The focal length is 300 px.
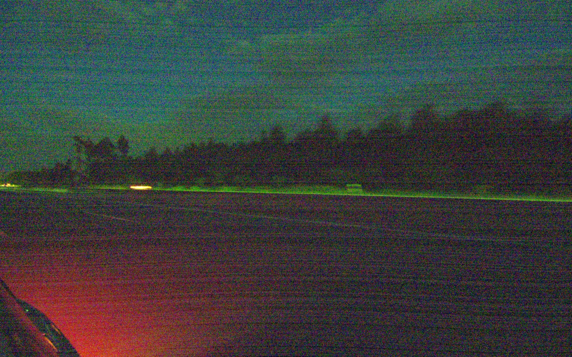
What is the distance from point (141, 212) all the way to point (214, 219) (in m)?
5.64

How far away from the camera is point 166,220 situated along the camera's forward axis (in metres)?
11.5

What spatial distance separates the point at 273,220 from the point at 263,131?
68.6 m

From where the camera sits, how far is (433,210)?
348 inches

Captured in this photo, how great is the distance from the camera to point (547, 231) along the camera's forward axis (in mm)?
7056

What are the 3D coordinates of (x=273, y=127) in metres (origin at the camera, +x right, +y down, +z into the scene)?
(-2.08, -11.90, 72.70)

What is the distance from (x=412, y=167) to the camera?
46.7 m

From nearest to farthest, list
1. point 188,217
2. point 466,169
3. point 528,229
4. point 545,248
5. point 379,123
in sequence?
point 545,248 → point 528,229 → point 188,217 → point 466,169 → point 379,123

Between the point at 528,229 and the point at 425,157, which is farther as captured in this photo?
the point at 425,157

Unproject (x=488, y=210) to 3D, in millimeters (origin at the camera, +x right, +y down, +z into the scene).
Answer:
(5553, 871, 7966)

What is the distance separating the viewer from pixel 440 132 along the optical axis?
47587mm

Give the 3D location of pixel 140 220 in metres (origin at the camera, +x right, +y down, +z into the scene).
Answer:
(-5.56, 1.62, 11.70)

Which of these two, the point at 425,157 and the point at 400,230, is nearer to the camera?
the point at 400,230

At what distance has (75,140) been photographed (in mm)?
35218

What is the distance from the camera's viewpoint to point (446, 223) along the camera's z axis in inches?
334

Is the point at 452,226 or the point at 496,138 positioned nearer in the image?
the point at 452,226

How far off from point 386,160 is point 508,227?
47589 mm

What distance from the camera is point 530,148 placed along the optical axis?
38365mm

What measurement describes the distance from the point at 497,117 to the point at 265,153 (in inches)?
2020

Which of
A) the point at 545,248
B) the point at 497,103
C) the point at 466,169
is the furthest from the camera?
the point at 466,169

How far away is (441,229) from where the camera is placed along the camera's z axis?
8301 millimetres

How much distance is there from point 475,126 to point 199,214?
4727cm

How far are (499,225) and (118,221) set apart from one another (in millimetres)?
12366
